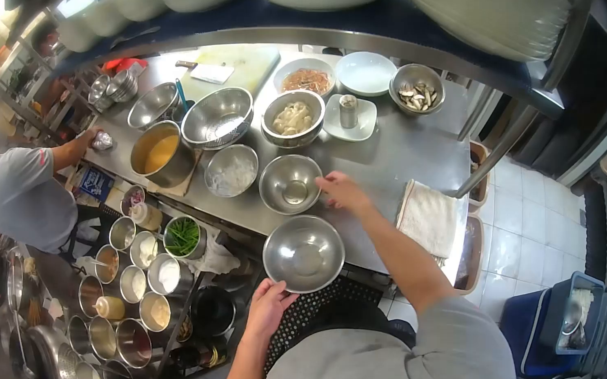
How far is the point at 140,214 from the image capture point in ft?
1.931

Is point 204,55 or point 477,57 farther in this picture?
point 204,55

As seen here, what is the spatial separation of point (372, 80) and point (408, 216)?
0.442m

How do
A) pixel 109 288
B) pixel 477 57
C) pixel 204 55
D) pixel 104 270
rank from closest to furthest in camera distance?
pixel 477 57, pixel 109 288, pixel 104 270, pixel 204 55

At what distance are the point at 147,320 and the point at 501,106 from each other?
2.051m

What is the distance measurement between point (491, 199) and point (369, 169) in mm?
1368

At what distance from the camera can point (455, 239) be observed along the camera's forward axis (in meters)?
0.545

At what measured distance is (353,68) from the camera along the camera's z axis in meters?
0.752

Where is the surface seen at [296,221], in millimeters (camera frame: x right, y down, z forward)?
(-15, 68, 530)

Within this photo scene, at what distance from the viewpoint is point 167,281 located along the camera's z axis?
25.16 inches

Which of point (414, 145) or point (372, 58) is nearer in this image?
point (414, 145)

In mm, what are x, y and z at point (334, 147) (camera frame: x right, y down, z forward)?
(94, -125, 737)

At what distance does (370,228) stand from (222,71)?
31.68 inches

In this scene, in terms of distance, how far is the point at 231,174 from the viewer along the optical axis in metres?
0.697

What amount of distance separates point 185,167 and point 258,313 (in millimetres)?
508

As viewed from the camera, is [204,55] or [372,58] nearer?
[372,58]

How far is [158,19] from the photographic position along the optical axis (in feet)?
1.352

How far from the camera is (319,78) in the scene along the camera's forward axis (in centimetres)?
79.0

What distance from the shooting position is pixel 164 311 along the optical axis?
0.622 metres

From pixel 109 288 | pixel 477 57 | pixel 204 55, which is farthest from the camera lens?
pixel 204 55

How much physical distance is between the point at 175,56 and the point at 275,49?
24.11 inches

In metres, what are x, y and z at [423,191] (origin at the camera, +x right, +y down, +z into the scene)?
(0.310, 0.004, 0.590)

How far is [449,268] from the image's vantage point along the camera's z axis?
0.529 metres
